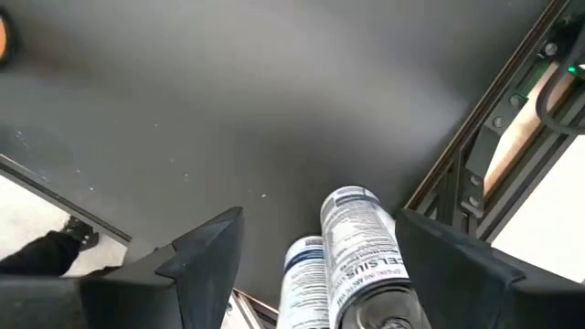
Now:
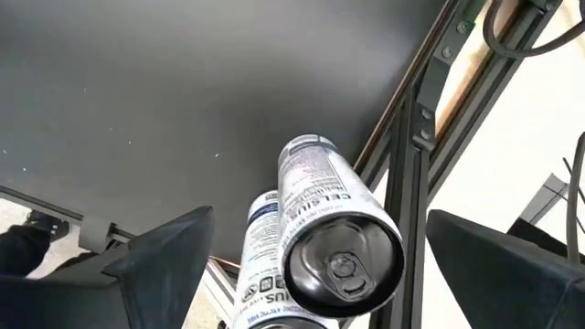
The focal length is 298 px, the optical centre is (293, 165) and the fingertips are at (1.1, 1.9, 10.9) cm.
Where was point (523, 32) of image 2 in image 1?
[576, 111]
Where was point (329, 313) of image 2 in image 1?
out of view
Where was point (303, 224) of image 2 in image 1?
[362, 284]
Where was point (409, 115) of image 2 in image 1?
[457, 180]
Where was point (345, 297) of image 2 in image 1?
out of view
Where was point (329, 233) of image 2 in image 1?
[386, 297]
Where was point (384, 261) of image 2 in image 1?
out of view
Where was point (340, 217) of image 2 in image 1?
[398, 282]
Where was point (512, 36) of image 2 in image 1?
[565, 113]
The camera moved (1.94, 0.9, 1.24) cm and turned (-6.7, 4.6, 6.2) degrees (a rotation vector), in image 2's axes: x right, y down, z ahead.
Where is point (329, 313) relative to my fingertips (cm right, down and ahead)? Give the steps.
In image 1: out of view, so can't triangulate
Estimated depth ≈ 12.9 cm
Right of the camera = (x - centre x) * depth / focal length = (329 - 293) * 12.9 / 298 = 1.6 cm
Down from the camera = (y - centre y) * depth / focal length = (313 - 165) * 12.9 / 298 = 6.4 cm
Offset = (right, down, depth) - fingertips = (1.6, 6.4, 12.9) - (1.1, 1.9, 10.9) = (0.5, 4.5, 2.0) cm
Would closing now pinch that exact spot? no
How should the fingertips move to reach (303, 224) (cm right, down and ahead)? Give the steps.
In image 1: (362, 284)
Lens distortion: small
Without the rotation = (362, 284) rotated by (6.7, -4.6, -6.2) degrees = (345, 237)
Parallax in x = 345 - 303 = 42 px
Pixels from centre = 345 - 293 = 52 px
Depth = (focal length * move right - pixels from centre * move ahead) / parallax = (298 * 1.94 - 52 * 1.24) / 42 = (578.12 - 64.48) / 42 = 513.64 / 42 = 12.2 cm
Right of the camera = (x - centre x) * depth / focal length = (303 - 293) * 12.2 / 298 = 0.4 cm
Down from the camera = (y - centre y) * depth / focal length = (224 - 165) * 12.2 / 298 = 2.4 cm
Offset = (right, down, depth) - fingertips = (0.4, 2.4, 12.2) - (1.1, 1.9, 10.9) = (-0.7, 0.5, 1.3) cm
Would closing now pinch that exact spot? maybe
